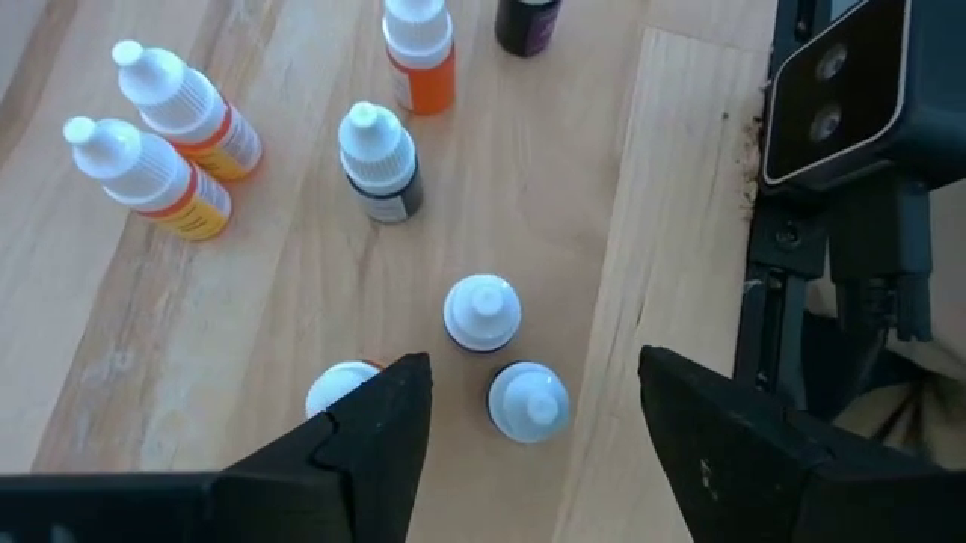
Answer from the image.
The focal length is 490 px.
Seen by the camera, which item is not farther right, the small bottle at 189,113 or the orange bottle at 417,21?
The small bottle
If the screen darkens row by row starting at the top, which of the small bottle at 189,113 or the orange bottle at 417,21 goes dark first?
The orange bottle
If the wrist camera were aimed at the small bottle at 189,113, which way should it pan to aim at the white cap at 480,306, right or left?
Right
